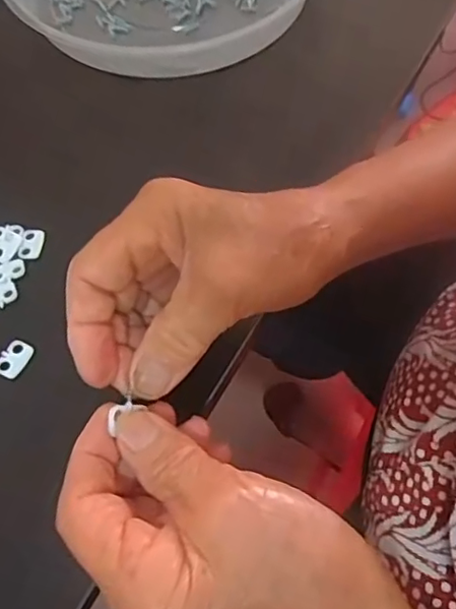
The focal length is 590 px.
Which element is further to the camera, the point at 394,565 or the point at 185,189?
the point at 394,565

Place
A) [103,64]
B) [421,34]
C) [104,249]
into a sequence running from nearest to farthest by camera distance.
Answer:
[104,249], [103,64], [421,34]

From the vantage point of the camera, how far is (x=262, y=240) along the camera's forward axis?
0.225 metres

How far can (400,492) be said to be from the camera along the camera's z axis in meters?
0.344

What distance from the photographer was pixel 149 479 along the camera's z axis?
225mm

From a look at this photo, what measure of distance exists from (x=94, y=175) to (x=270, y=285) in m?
0.328

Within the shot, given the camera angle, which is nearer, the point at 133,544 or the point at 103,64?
the point at 133,544

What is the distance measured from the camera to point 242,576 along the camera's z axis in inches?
7.53

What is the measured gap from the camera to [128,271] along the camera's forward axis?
23.8cm

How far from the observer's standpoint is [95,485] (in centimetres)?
21.8

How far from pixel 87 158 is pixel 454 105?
529 mm

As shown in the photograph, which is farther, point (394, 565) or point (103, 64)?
point (103, 64)

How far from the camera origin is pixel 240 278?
0.722ft

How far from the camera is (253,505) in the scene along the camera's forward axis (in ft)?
0.657

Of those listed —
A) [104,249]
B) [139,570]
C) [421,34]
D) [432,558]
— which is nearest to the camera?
[139,570]

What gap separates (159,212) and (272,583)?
13.5 cm

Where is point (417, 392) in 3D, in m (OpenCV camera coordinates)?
(0.118, 0.055, 0.361)

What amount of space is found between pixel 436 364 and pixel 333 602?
0.194m

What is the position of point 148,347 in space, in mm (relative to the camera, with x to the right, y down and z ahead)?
(-31, 16, 237)

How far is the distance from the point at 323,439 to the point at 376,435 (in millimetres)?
448

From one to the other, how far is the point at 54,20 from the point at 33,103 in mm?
69

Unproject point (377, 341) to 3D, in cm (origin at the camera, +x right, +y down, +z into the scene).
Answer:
(16.2, 3.9, 62.7)

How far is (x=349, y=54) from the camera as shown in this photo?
91.2 centimetres
